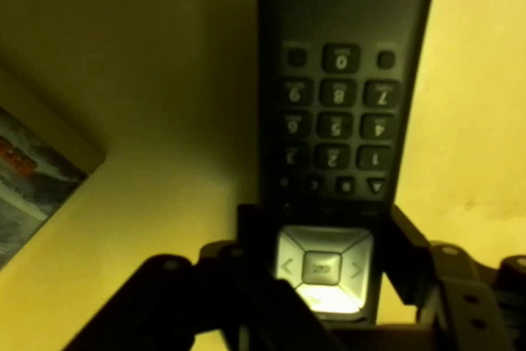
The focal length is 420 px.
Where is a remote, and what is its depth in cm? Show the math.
Location: (339, 118)
Opposite edges: (259, 150), (402, 150)
Size in pixels = 402 - 259 = 143 px
True size ≈ 4.3 cm
Depth = focal length · true size / size in pixels = 420 · 4.3 / 143 = 12.6 cm
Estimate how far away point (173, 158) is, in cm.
19.8
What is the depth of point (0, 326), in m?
0.233
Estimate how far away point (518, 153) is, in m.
0.200
